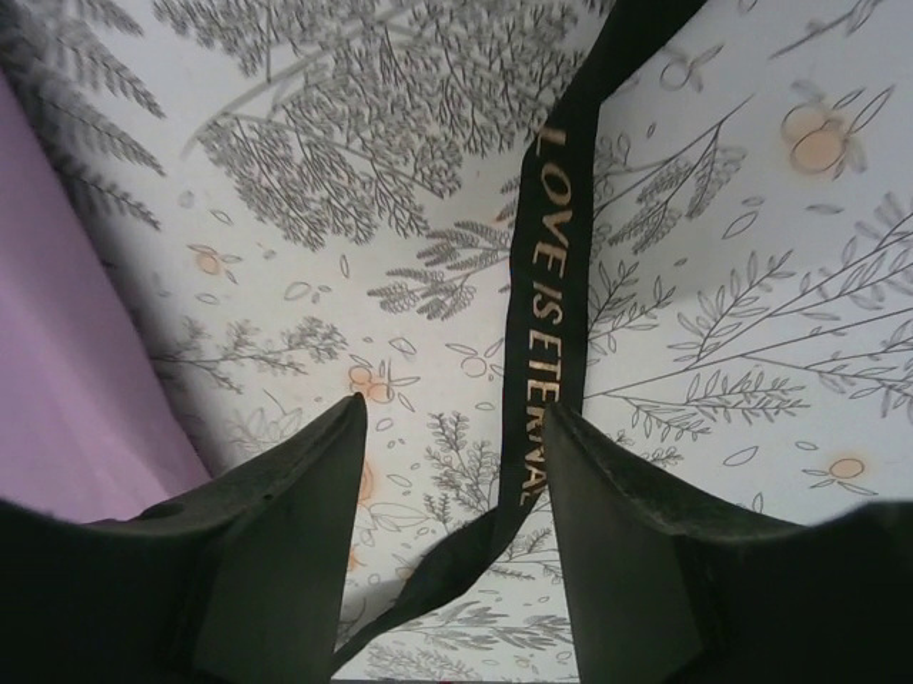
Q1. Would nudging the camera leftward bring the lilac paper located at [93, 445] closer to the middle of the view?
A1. yes

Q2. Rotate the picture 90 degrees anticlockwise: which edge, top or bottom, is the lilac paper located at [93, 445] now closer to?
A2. bottom

